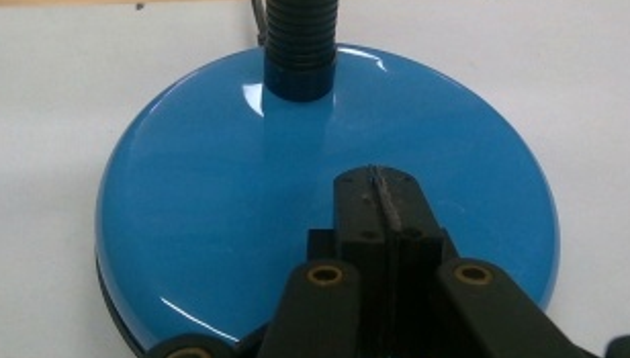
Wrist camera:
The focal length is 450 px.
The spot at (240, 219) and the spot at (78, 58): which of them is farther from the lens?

the spot at (78, 58)

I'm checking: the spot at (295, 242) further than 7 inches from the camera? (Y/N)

N

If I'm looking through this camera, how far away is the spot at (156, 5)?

9.2 inches

